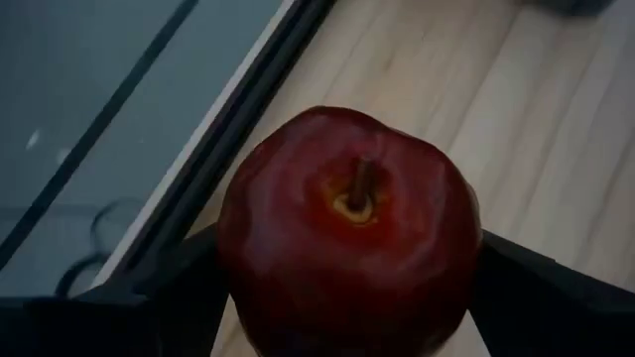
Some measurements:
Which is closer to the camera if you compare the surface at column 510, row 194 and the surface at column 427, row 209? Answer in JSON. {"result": "surface at column 427, row 209"}
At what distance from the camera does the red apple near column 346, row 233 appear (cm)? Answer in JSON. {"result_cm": 6.8}
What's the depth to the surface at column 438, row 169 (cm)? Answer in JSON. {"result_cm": 7.6}
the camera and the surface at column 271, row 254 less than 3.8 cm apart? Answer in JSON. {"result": false}
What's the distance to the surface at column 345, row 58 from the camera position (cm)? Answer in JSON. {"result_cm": 24.0}
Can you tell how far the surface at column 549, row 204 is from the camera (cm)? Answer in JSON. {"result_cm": 19.3}
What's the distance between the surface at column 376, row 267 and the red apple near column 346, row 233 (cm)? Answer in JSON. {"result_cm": 0.9}
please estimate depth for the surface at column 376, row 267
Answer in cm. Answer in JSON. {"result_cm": 6.6}
